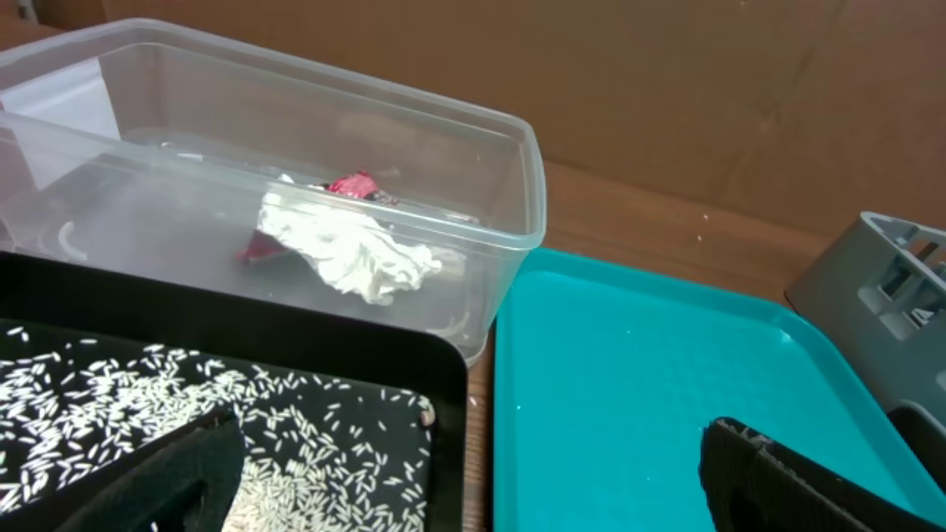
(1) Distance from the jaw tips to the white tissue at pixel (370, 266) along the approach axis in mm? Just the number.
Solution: 172
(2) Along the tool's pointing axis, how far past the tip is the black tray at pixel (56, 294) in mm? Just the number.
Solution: 144
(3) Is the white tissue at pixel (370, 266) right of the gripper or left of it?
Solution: left
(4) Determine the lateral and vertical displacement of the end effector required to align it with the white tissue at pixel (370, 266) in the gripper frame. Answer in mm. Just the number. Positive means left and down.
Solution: 58, 47
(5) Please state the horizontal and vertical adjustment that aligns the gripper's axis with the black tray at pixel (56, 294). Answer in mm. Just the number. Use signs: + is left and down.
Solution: 217, 50
